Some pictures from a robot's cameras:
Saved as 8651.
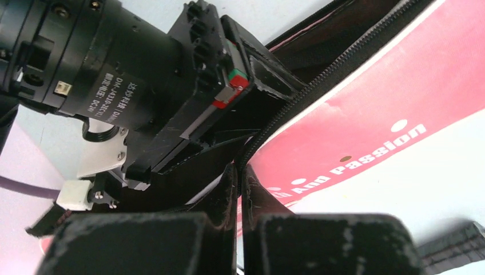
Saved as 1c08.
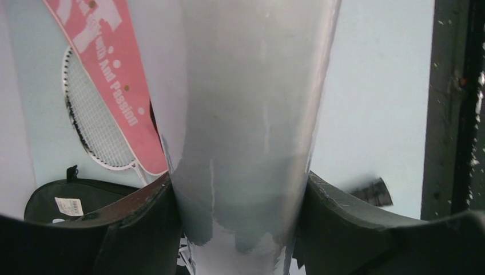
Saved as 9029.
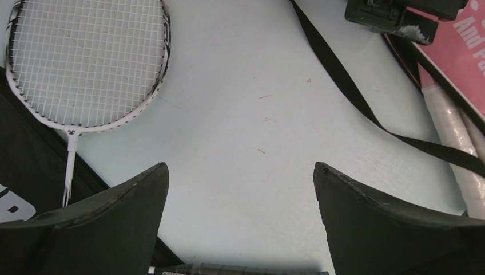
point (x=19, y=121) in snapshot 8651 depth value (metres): 0.469
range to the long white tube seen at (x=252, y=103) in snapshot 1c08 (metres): 0.063
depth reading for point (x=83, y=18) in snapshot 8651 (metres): 0.093
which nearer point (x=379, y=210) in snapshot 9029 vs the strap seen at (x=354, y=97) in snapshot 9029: point (x=379, y=210) in snapshot 9029
